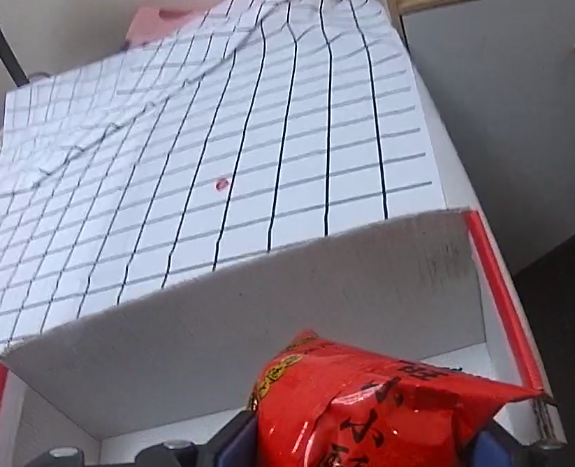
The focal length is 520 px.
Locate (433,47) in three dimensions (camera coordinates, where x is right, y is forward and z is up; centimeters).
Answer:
(18.7, 65.3, 25.6)

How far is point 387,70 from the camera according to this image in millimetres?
550

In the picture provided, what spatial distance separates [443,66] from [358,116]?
24.6 centimetres

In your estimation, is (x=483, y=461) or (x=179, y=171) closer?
(x=483, y=461)

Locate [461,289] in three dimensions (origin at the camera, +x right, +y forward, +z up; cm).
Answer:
(8.8, 25.3, -2.8)

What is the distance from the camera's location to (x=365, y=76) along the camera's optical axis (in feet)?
1.831

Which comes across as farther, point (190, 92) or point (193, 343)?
point (190, 92)

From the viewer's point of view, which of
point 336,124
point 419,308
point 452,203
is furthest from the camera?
point 336,124

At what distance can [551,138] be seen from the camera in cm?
74.7

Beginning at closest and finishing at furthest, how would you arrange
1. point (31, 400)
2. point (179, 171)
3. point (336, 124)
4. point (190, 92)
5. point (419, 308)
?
point (419, 308), point (31, 400), point (336, 124), point (179, 171), point (190, 92)

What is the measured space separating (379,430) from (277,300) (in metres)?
0.146

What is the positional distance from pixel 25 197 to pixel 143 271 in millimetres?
345

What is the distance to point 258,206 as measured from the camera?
0.458m

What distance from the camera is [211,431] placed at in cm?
31.1

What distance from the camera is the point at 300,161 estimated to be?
0.484m

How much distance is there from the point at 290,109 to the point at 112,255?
24.1cm

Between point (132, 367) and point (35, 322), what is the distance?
246 mm

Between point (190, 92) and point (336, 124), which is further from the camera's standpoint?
point (190, 92)

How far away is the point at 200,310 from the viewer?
259 millimetres

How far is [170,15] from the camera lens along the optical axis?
0.943m

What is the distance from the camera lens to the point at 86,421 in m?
0.319

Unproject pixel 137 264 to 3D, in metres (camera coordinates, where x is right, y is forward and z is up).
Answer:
(-0.138, 0.466, -0.026)

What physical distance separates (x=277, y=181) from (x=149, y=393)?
236 mm
